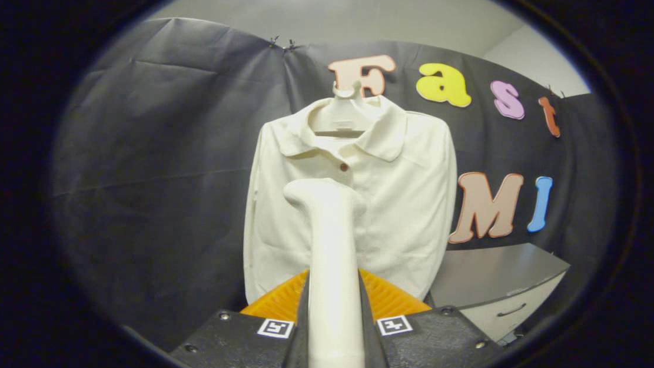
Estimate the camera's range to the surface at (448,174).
About 29.8cm
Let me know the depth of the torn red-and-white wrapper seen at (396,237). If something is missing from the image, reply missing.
missing
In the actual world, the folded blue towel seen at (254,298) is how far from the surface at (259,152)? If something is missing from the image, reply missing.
missing
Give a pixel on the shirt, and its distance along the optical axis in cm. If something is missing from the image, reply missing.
(404,207), 30.0cm
